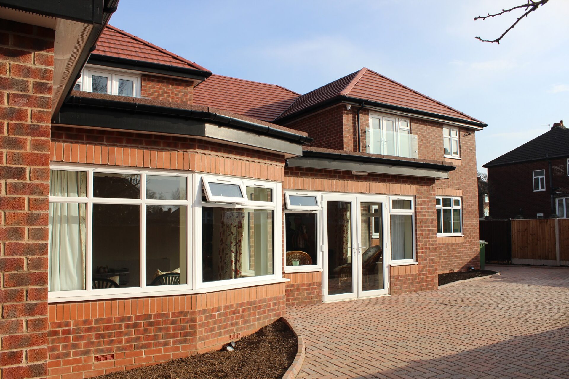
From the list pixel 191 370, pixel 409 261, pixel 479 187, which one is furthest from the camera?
pixel 479 187

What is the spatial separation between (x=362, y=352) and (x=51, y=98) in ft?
15.9

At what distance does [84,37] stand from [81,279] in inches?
130

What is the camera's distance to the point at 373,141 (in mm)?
15008

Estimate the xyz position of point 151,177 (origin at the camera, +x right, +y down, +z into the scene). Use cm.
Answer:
(-176, -16, 593)

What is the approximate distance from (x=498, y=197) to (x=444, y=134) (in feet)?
57.8

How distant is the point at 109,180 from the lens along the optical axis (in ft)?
18.7

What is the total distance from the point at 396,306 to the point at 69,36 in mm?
8077

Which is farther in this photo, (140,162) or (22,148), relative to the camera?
(140,162)

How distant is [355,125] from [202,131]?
9489 millimetres

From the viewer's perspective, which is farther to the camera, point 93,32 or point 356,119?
point 356,119

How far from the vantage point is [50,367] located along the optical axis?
516 centimetres

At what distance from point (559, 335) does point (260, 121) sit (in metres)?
5.60

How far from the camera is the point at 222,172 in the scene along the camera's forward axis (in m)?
6.55

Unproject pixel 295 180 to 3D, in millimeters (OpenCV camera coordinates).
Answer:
(219, -188, 9344)

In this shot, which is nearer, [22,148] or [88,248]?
[22,148]

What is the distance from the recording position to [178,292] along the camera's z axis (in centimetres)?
592

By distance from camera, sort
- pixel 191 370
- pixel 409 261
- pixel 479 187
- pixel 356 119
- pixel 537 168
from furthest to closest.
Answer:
pixel 479 187
pixel 537 168
pixel 356 119
pixel 409 261
pixel 191 370

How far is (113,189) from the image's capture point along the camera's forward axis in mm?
5711

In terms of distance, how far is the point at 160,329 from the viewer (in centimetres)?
573

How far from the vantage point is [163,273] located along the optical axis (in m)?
5.96

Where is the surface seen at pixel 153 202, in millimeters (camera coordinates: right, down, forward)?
(-1730, 177, 5910)

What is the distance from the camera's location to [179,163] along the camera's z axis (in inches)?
238
